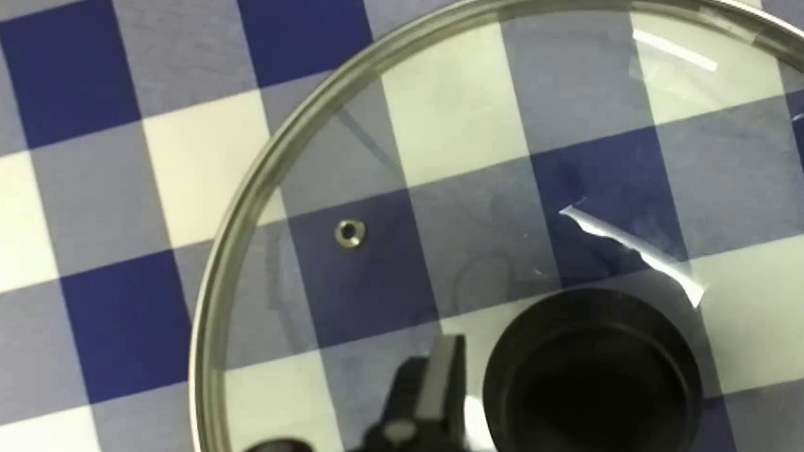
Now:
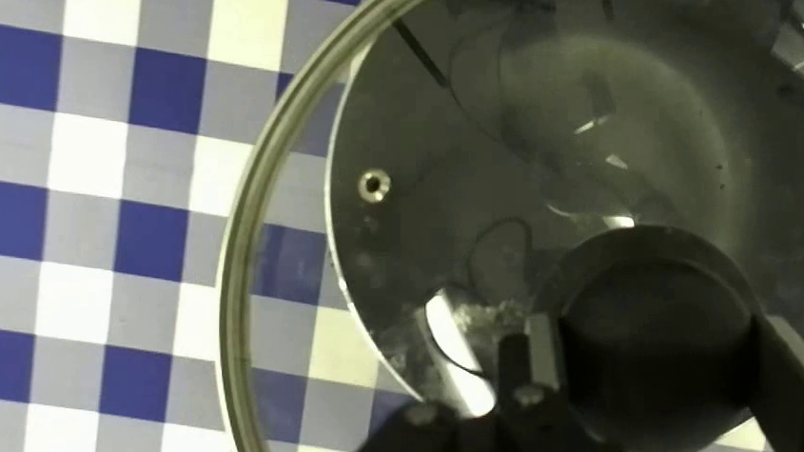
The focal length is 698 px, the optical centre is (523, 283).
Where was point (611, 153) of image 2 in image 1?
out of view
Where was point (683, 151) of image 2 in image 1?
out of view
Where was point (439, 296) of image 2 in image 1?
out of view
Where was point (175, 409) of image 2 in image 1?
out of view
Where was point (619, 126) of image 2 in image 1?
out of view
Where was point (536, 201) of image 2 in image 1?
out of view
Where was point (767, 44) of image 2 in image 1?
out of view
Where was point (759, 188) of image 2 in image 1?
out of view
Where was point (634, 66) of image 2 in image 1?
out of view
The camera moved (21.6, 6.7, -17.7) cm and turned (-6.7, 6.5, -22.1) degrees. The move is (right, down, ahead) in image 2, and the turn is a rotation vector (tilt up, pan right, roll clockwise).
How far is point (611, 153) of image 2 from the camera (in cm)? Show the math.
In image 1: out of view, so can't triangulate
Depth by eye ≈ 20.9 cm
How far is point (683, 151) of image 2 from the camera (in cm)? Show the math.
In image 1: out of view, so can't triangulate
Depth by eye ≈ 20.9 cm
